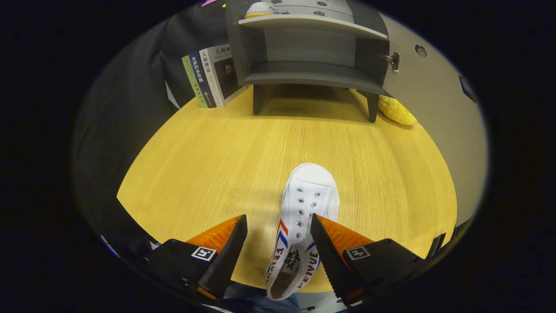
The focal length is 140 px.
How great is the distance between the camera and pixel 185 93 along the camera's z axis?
0.585 metres

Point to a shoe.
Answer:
[304,217]

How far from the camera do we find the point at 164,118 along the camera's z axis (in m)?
0.532

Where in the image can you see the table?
(209, 165)
